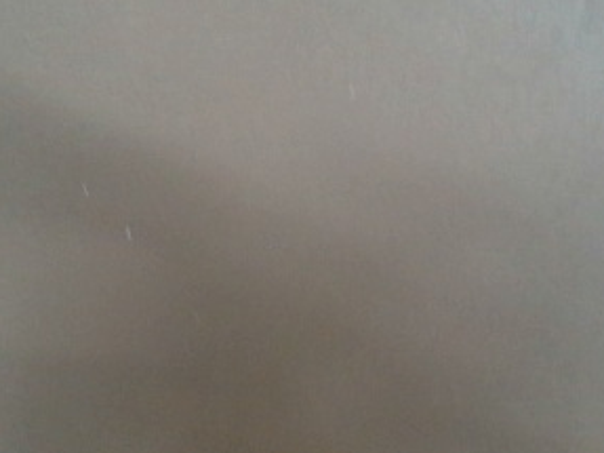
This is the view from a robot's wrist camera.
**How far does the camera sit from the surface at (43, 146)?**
That's 33.1 centimetres.

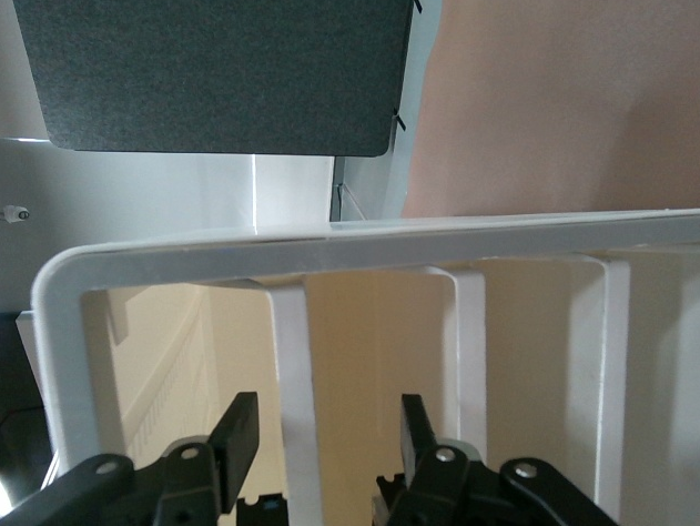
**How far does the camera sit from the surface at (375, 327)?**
That's 23.4 centimetres.

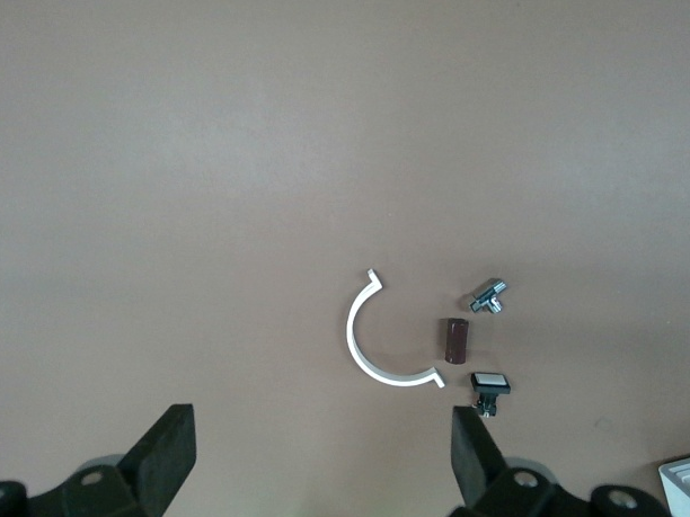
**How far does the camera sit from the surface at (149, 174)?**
That's 64.0 centimetres.

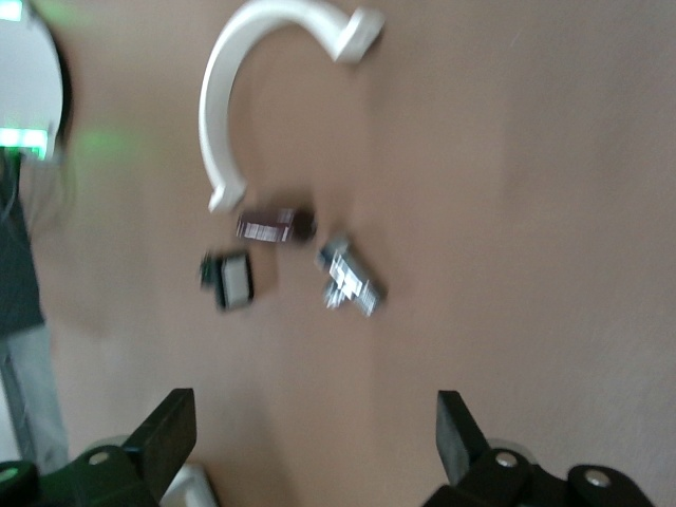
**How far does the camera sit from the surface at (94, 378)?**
That's 65.5 centimetres.

